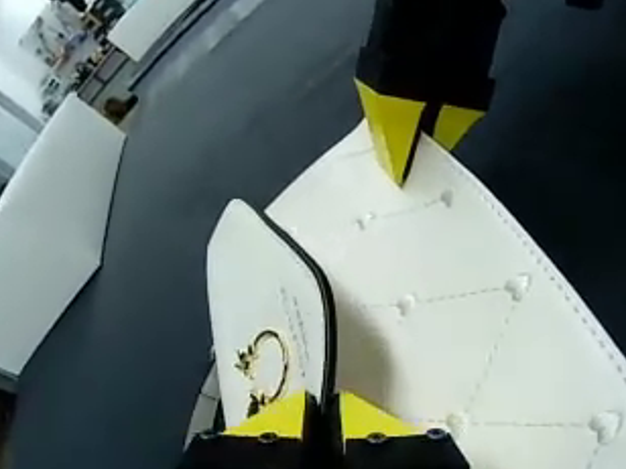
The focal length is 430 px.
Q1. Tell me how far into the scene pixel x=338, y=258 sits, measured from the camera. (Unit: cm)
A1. Around 17.3 cm

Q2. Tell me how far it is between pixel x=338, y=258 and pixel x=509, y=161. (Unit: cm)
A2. Around 10.5 cm

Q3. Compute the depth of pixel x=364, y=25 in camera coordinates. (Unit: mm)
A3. Around 378 mm

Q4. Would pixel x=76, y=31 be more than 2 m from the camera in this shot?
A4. Yep

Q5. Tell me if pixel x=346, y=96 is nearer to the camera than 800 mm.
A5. Yep

